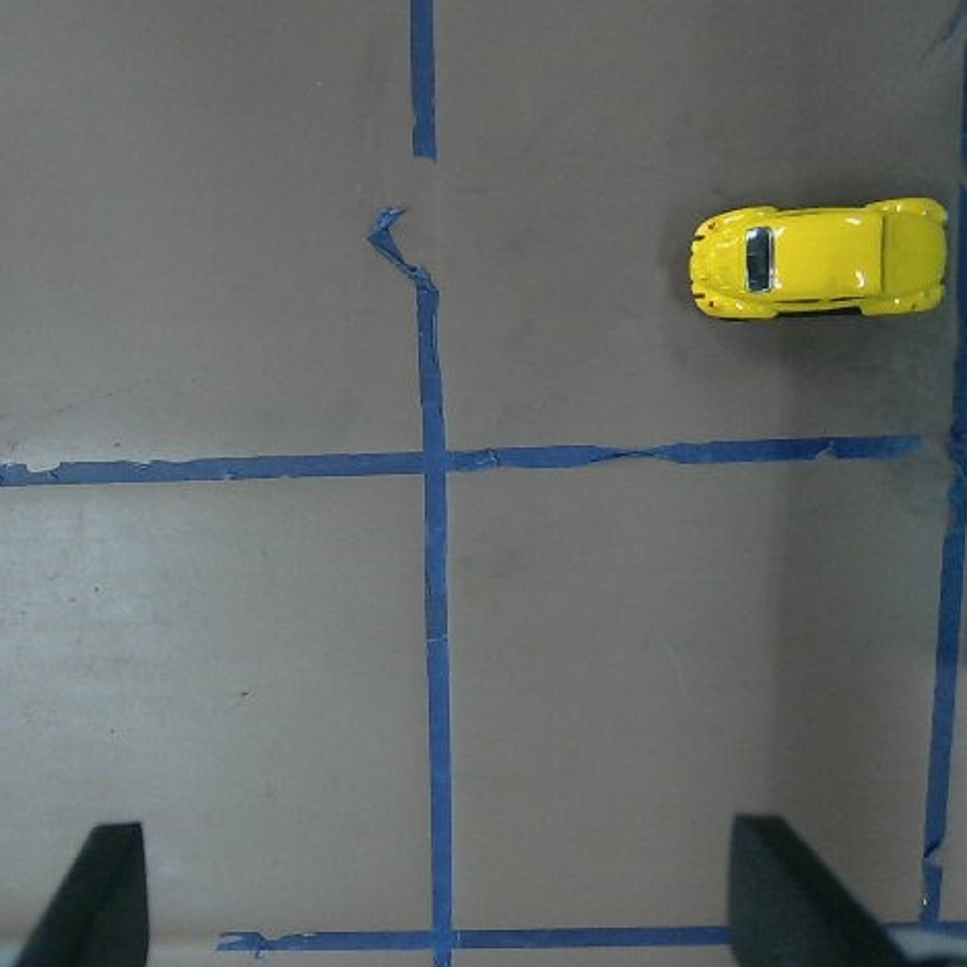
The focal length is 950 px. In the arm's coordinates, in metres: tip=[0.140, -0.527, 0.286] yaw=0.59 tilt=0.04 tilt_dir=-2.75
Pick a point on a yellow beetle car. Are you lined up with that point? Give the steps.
Yellow beetle car: pixel (765, 262)
Spot straight below the gripper: (415, 565)
Gap right in the picture: about 0.146 m
Gap up in the picture: about 0.132 m
Picture right, in the arm's axes = (cos(yaw), sin(yaw)) = (cos(0.59), sin(0.59)) = (0.831, 0.556)
Picture up, in the arm's axes = (-sin(yaw), cos(yaw)) = (-0.556, 0.831)
Move = gap right * picture right + gap up * picture up = 0.146 * (0.831, 0.556) + 0.132 * (-0.556, 0.831) = (0.048, 0.191) m
Goal = tip + move = (0.140, -0.527) + (0.048, 0.191) = (0.188, -0.336) m
Length of the move = sqrt(0.048^2 + 0.191^2) = 0.197 m
Lined up (within 0.02 m)? 0.197 >= 0.02, so no
